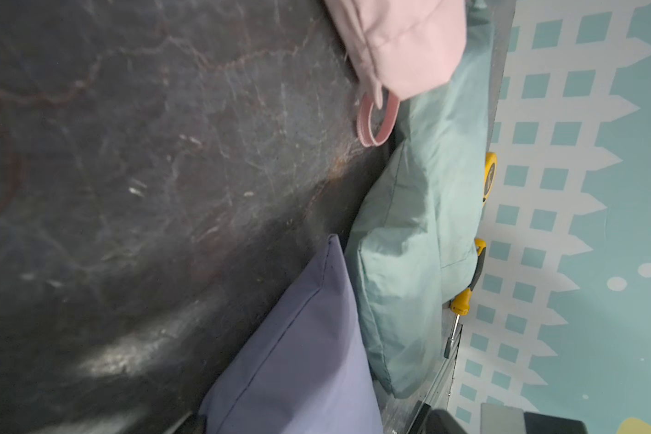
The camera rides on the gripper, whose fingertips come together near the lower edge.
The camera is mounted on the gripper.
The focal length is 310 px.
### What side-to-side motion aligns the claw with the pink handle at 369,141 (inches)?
1.0 in right

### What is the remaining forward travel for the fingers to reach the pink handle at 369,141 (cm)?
9.1 cm

